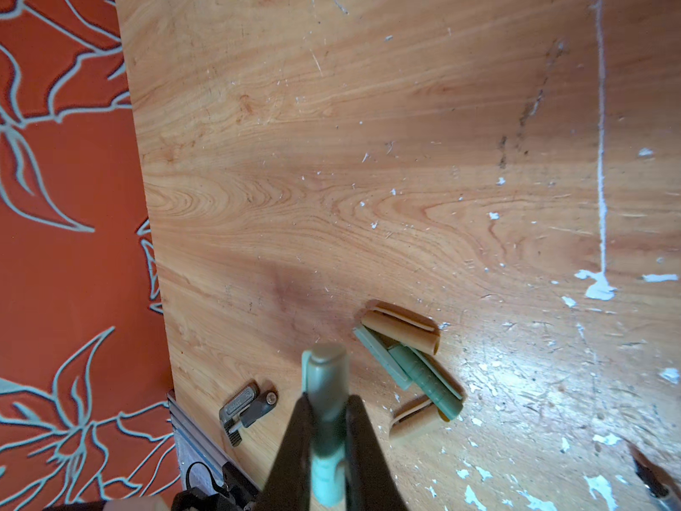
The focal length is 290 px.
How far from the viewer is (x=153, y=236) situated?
0.474 m

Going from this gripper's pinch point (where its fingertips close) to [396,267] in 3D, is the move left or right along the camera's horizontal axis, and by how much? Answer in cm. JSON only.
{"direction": "right", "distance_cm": 4.6}

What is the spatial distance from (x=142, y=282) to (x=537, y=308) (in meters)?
0.600

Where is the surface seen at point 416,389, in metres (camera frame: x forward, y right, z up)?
(0.223, 0.057, -0.095)

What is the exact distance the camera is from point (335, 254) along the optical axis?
245mm

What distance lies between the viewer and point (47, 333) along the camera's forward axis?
1.399 feet

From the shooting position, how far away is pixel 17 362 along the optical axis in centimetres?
40.4

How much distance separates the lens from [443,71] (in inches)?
6.66

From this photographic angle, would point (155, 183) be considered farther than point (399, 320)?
Yes

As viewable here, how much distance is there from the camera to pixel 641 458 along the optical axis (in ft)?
0.502

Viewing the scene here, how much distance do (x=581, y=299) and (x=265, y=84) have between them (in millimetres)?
274

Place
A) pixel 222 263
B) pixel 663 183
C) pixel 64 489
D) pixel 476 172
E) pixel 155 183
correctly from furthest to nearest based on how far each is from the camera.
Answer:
pixel 64 489
pixel 155 183
pixel 222 263
pixel 476 172
pixel 663 183

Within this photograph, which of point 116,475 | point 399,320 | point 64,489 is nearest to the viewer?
point 399,320

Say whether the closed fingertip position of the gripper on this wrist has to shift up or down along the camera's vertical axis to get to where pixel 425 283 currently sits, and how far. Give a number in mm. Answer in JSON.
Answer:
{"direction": "up", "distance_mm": 30}

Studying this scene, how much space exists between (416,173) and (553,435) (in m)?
0.167

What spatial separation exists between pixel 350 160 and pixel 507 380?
17.4 centimetres

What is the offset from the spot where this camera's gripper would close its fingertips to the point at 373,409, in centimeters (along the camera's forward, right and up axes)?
(15.8, 3.2, -7.8)

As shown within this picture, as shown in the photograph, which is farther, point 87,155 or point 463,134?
point 87,155

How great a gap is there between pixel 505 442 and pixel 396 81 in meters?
0.230

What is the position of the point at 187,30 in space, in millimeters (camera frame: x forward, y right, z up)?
(309, -173, 237)

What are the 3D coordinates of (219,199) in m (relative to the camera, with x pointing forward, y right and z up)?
(0.334, -0.145, 0.063)

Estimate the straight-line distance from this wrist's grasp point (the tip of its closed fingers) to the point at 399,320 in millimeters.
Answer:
129

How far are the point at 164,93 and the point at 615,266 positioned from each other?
1.557 ft

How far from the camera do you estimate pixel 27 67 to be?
37.1cm

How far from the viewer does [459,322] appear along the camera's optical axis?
194 millimetres

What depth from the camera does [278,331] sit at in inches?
12.39

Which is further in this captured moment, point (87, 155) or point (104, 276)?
point (104, 276)
